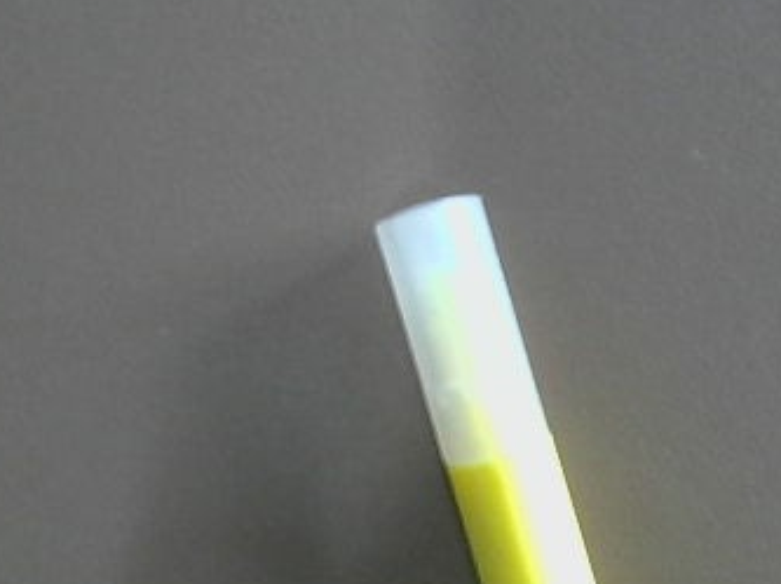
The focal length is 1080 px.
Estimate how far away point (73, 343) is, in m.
0.158
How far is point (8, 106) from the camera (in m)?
0.157
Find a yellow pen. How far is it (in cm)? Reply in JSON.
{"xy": [453, 299], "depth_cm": 14.7}
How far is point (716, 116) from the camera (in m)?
0.159
